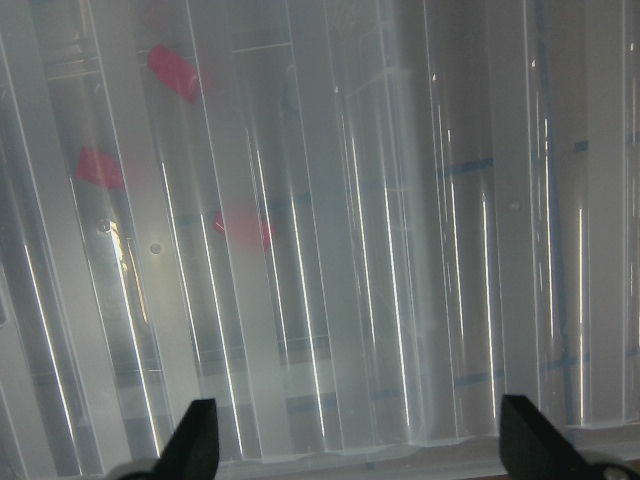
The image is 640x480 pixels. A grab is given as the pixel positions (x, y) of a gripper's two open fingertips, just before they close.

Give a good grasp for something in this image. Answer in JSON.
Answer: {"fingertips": [[380, 149], [426, 141]]}

